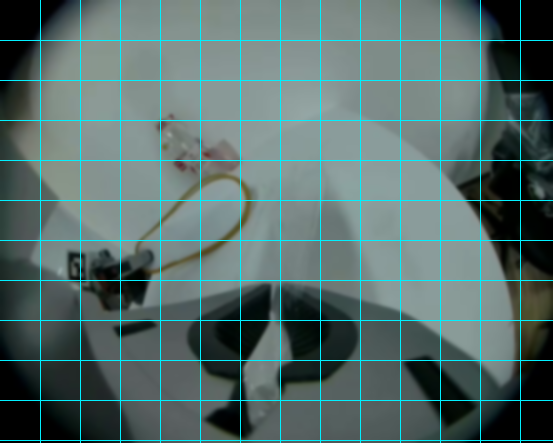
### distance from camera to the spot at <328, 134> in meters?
0.259

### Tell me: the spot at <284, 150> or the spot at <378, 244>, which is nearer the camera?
spot at <378, 244>

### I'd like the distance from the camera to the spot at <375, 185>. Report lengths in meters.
0.137

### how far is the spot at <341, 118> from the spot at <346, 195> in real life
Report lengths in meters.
0.287

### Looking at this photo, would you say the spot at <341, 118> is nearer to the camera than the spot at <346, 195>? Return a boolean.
false

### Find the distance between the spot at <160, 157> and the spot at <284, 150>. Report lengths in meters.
0.531

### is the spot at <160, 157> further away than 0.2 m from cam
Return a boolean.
true

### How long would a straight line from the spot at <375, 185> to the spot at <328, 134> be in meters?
0.197

